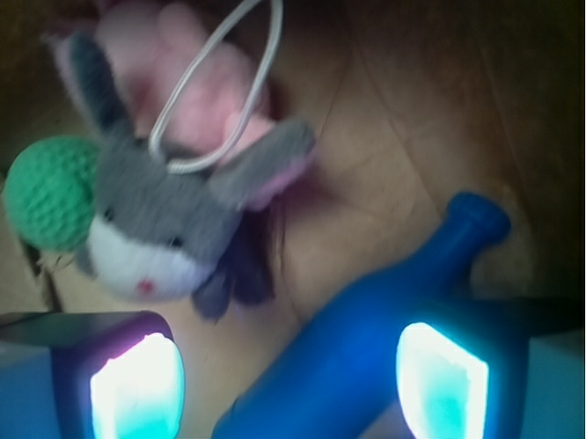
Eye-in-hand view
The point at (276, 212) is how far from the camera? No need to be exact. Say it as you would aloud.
thirteen centimetres

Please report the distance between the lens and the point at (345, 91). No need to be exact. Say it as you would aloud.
thirteen centimetres

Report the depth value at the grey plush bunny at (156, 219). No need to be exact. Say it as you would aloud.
nine centimetres

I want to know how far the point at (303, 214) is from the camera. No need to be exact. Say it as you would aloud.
thirteen centimetres

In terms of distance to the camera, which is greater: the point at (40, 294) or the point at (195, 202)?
the point at (40, 294)

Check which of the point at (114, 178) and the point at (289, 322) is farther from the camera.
the point at (289, 322)

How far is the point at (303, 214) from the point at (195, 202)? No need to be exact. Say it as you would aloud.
five centimetres

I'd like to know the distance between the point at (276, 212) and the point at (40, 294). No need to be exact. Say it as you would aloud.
twelve centimetres

